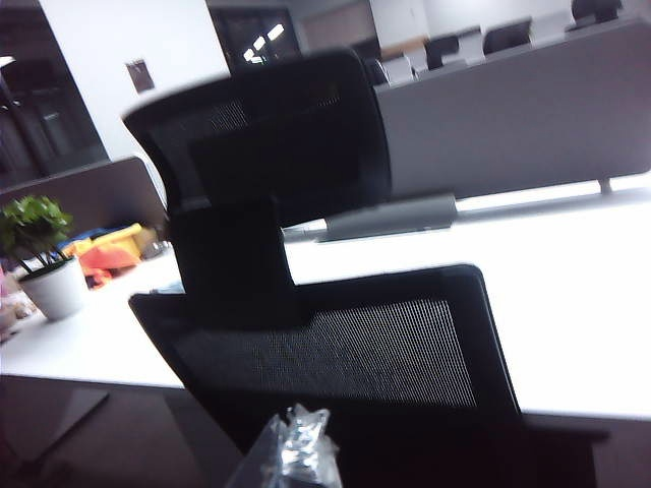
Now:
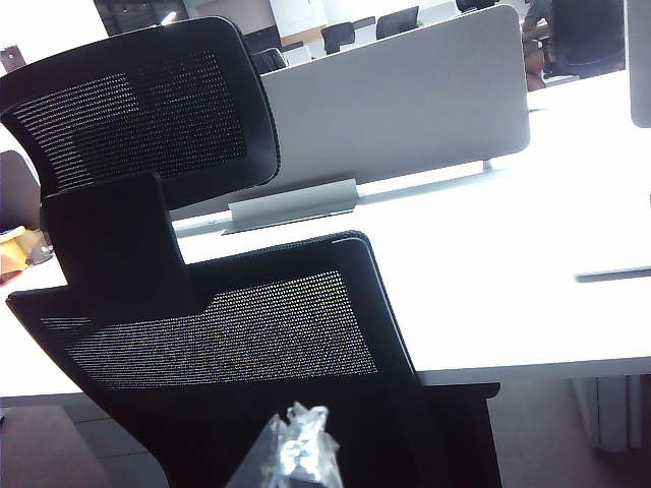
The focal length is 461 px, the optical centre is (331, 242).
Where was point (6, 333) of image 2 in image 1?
[120, 321]
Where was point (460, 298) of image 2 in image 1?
[569, 334]
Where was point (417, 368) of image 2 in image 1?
[522, 408]
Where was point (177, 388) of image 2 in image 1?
[272, 395]
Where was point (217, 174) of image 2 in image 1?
[328, 196]
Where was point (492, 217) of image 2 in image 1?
[609, 245]
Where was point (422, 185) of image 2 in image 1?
[527, 205]
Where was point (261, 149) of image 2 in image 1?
[375, 175]
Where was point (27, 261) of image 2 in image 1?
[141, 256]
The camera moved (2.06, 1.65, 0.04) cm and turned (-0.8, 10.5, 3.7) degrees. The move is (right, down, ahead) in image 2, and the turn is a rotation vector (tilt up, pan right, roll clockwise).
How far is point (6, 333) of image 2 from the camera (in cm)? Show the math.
Same point in image 1: (120, 321)
Lens distortion: small
Without the rotation = (120, 321) rotated by (0.8, -10.5, -3.7) degrees = (14, 340)
Disparity in x = 14 − 6 = 8 px, too small to triangulate
Depth by eye ≈ 103.8 cm
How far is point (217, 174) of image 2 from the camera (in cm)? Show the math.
Same point in image 1: (328, 196)
Lens distortion: small
Without the rotation = (328, 196) rotated by (0.8, -10.5, -3.7) degrees = (239, 192)
Disparity in x = 239 − 217 = 22 px
Pixels from centre = 239 − 331 = -92 px
Depth = (focal length × move right − pixels from centre × move ahead) ÷ disparity = (461 × 2.06 − (-92) × 0.04) ÷ 22 = (949.66 − (-3.68)) ÷ 22 = 953.34 ÷ 22 = 43.3 cm
